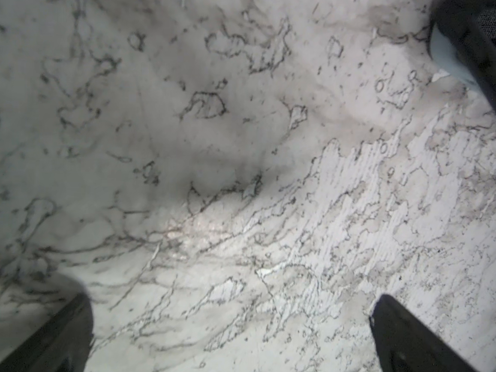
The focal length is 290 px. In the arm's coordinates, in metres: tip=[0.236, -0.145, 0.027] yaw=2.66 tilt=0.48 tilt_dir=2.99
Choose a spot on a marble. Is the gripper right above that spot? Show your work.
Marble: at (128, 91)
Going straight down, the gripper lands at: (200, 268)
Offset right in the picture ≈ -0.021 m
Offset up in the picture ≈ 0.067 m
Picture right, in the arm's axes = (cos(yaw), sin(yaw)) = (cos(2.66), sin(2.66)) = (-0.886, 0.463)
Picture up, in the arm's axes = (-sin(yaw), cos(yaw)) = (-0.463, -0.886)
Move = offset right · picture right + offset up · picture up = -0.021 · (-0.886, 0.463) + 0.067 · (-0.463, -0.886) = (-0.012, -0.069) m
Goal = tip + move = (0.236, -0.145) + (-0.012, -0.069) = (0.224, -0.214) m
Distance to move = √((-0.012)² + (-0.069)²) = 0.070 m
Lined up (within 0.02 m)? 0.070 ≥ 0.02, so no
